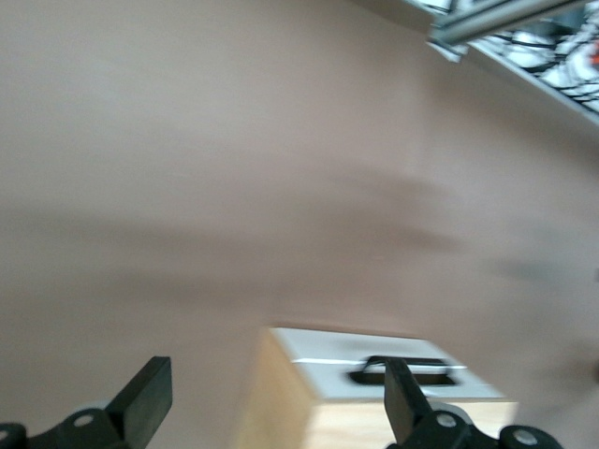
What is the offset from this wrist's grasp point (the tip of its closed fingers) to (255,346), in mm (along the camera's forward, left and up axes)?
(435, 67, -133)

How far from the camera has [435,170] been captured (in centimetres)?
67.0

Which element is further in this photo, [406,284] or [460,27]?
[406,284]

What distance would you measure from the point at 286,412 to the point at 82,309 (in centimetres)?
30.6

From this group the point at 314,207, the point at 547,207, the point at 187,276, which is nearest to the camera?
the point at 187,276

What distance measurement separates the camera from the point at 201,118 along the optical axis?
1.617 ft

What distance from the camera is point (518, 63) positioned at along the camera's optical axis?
2.250 ft

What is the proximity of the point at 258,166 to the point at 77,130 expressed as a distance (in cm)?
23.4

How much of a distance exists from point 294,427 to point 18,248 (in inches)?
15.97

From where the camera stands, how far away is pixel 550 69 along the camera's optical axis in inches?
28.49

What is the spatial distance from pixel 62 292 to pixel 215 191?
0.788ft

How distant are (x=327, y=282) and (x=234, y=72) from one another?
361mm

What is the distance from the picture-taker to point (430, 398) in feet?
1.607

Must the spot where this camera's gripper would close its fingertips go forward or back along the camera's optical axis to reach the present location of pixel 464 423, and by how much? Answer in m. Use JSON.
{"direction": "back", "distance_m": 0.062}

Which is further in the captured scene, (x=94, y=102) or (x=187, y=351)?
(x=187, y=351)

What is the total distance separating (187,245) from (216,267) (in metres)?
0.056

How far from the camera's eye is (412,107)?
620 mm

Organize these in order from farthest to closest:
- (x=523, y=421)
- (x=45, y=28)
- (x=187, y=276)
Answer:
(x=523, y=421)
(x=187, y=276)
(x=45, y=28)

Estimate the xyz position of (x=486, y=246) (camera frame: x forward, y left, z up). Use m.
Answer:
(0.767, -0.390, -0.038)

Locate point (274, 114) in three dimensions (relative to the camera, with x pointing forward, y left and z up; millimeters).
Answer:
(531, 41, 167)

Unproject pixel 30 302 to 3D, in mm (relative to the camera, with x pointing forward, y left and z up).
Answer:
(460, 348, -95)

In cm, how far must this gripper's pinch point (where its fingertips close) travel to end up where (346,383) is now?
33.4

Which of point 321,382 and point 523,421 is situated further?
point 523,421

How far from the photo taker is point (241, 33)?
0.489m

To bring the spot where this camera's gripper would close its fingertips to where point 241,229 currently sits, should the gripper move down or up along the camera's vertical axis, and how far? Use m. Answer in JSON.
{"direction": "up", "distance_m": 0.061}

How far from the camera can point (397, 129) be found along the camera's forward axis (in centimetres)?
61.8

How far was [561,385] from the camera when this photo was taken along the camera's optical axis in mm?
1012
